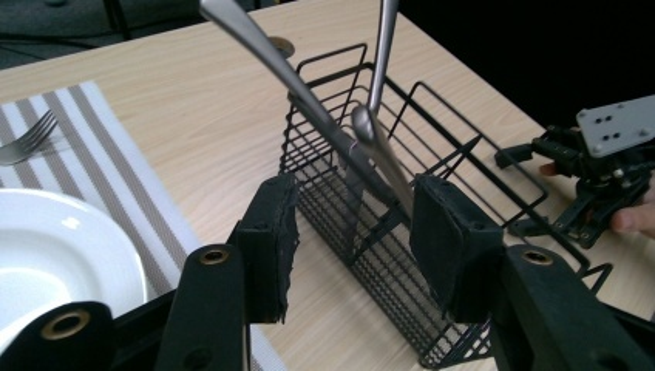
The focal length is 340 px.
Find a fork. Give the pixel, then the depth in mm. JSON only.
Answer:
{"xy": [27, 139], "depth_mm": 302}

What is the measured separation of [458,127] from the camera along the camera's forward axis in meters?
0.438

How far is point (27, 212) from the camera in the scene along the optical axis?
244 mm

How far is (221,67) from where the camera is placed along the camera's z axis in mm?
414

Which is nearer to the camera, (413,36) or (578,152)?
(578,152)

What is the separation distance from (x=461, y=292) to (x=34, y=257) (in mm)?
302

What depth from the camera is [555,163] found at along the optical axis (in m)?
0.381

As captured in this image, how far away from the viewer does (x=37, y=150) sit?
306 millimetres

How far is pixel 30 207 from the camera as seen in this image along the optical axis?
24.6 cm

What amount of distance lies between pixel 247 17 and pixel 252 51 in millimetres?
18

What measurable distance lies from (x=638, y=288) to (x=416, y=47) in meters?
0.413

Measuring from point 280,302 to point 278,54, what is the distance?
0.550 ft

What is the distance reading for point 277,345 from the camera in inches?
10.20

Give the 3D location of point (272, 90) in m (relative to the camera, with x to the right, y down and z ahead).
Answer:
(-0.067, -0.116, 0.409)

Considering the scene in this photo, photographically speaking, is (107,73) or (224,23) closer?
(224,23)

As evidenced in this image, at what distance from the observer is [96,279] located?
9.31 inches

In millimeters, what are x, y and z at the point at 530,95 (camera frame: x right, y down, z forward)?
(698, -312, 1147)

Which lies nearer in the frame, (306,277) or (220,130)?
(306,277)
